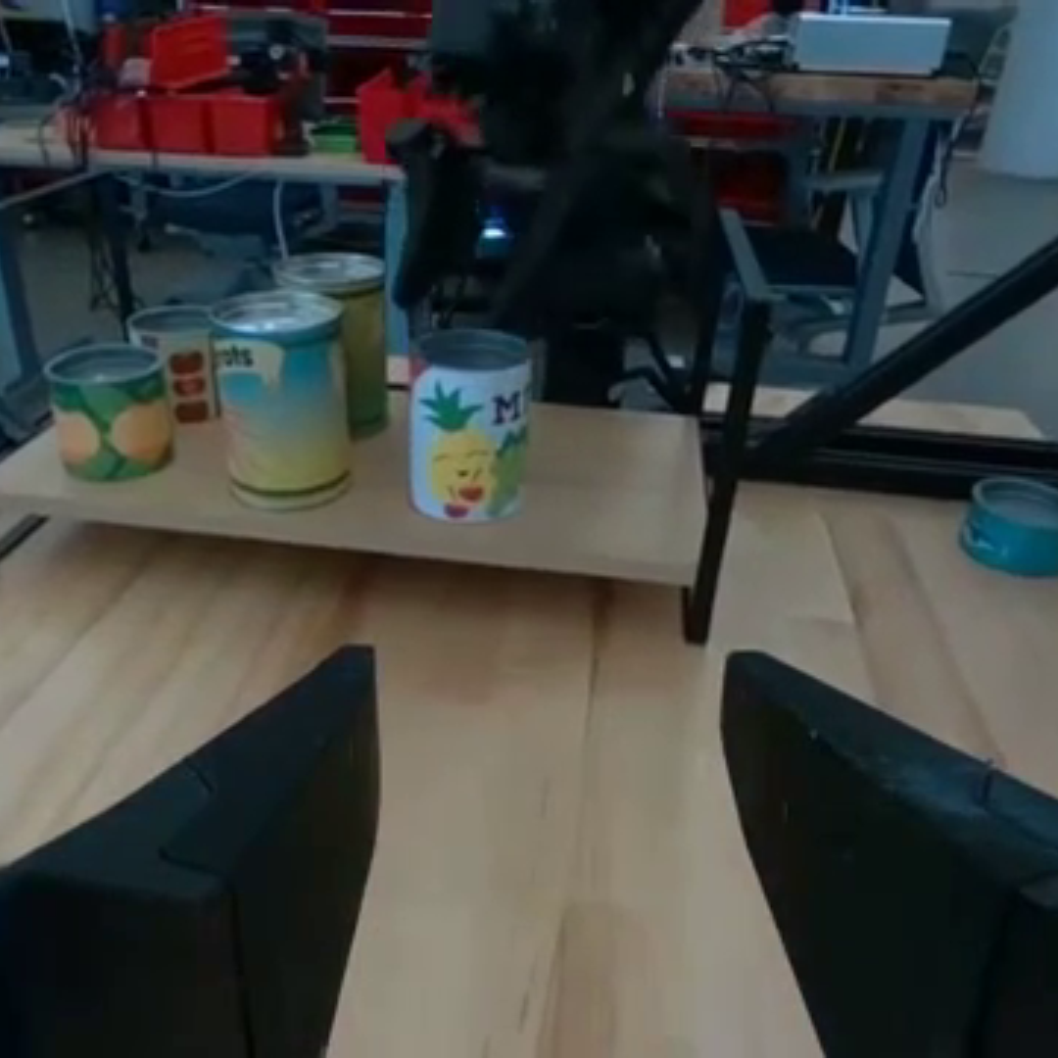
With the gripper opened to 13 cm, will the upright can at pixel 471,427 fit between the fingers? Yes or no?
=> Yes
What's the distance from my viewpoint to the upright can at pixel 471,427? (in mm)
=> 471
